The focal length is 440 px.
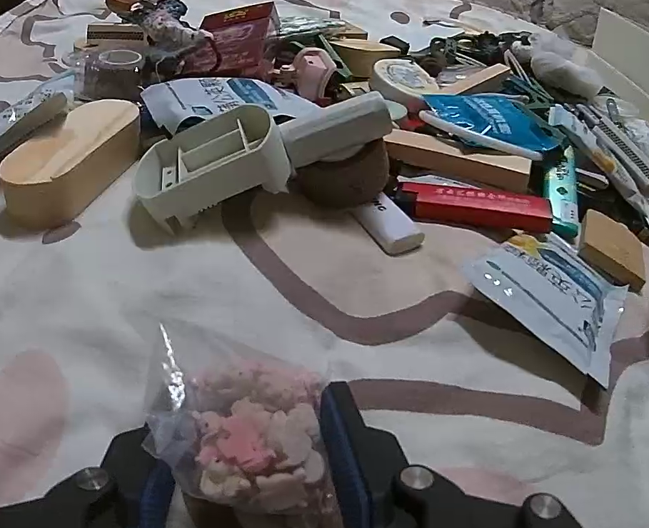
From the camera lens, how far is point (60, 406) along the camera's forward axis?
102mm

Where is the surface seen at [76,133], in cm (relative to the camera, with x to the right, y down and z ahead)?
(-11.0, -6.2, 17.1)

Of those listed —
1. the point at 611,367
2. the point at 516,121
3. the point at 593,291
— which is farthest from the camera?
the point at 516,121

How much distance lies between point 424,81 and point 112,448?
11.89 inches

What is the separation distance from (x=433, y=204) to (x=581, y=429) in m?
0.119

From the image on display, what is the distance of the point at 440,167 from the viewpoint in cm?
22.4

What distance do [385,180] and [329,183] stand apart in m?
0.028

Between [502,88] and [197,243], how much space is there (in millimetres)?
270

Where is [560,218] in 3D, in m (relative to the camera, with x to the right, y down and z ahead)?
(0.127, -0.025, 0.210)

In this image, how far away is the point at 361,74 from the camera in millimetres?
314

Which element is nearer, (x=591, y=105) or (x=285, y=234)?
(x=285, y=234)

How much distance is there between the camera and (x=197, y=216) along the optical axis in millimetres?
168

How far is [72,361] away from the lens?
11.3 cm

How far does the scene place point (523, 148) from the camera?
0.217 meters

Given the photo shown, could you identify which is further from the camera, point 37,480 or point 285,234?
point 285,234

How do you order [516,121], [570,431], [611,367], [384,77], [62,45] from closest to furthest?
[570,431], [611,367], [516,121], [384,77], [62,45]

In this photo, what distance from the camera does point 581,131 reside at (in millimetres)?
243

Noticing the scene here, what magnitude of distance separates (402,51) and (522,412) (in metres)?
0.338

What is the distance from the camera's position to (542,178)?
23.3 cm

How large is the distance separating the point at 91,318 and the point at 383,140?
0.135 m

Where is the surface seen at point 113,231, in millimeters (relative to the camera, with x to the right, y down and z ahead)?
(-83, -13, 158)

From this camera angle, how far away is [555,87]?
35.5 cm

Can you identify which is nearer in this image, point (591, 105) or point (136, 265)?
point (136, 265)
